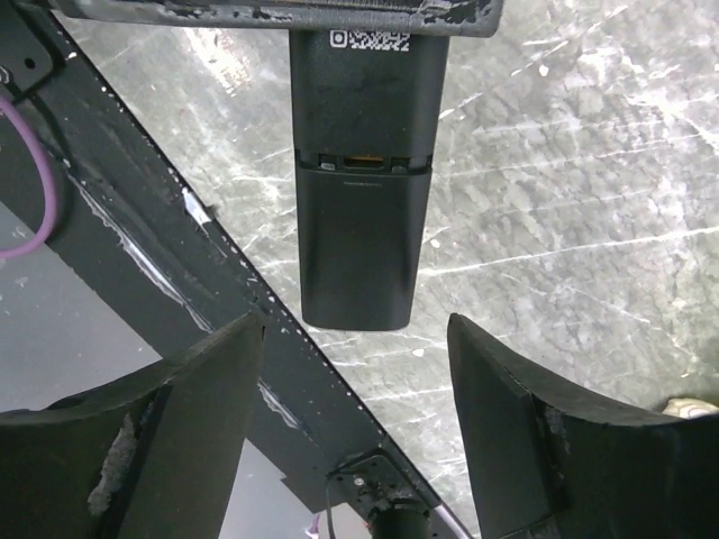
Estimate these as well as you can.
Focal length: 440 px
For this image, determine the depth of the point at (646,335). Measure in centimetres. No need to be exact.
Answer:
~40 centimetres
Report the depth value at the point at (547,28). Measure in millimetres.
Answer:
~286 millimetres
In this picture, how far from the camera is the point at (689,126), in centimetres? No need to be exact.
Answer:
~32 centimetres
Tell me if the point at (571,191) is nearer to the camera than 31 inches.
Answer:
Yes
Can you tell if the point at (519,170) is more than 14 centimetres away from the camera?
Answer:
Yes
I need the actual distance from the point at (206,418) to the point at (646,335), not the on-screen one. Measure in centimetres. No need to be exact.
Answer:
~42 centimetres
